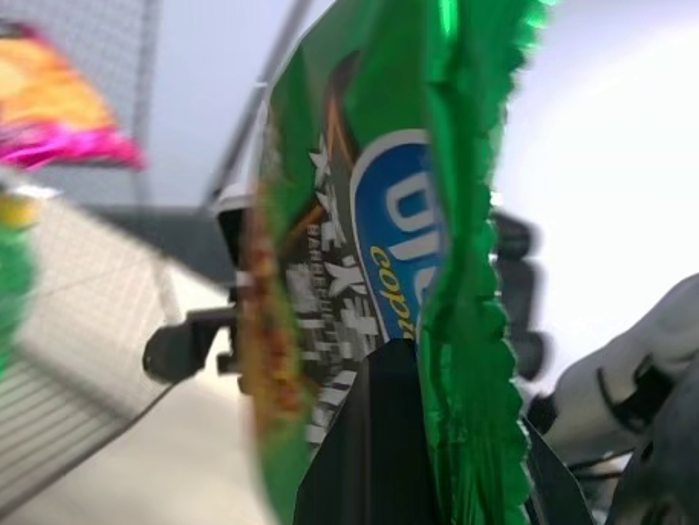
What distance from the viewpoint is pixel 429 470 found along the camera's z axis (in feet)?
0.213

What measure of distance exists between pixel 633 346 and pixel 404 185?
0.296 m

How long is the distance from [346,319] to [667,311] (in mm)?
264

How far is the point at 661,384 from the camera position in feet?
1.044

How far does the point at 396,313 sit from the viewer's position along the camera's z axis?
105mm

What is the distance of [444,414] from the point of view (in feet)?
0.212

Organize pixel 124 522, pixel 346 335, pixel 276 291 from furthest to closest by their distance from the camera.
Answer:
pixel 124 522 → pixel 276 291 → pixel 346 335

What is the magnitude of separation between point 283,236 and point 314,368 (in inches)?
1.36

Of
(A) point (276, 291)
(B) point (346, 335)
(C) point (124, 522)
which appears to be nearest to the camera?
(B) point (346, 335)

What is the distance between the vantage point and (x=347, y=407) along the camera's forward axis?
73 millimetres

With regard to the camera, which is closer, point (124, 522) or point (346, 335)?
point (346, 335)

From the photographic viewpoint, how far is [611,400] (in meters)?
0.349

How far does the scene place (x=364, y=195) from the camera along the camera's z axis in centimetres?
10.4

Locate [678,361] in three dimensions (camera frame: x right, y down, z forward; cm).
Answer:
(17.2, 5.2, 30.8)

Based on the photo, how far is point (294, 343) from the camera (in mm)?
164

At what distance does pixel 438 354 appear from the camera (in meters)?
0.065

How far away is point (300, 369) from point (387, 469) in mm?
101

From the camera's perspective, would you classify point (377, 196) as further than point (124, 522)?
No

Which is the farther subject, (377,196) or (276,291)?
(276,291)

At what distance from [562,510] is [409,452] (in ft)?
0.059

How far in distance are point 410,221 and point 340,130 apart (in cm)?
2.2

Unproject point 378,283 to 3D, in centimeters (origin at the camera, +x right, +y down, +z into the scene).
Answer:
(0.5, 0.4, 11.0)

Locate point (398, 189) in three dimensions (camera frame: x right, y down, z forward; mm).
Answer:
(8, -11, 96)
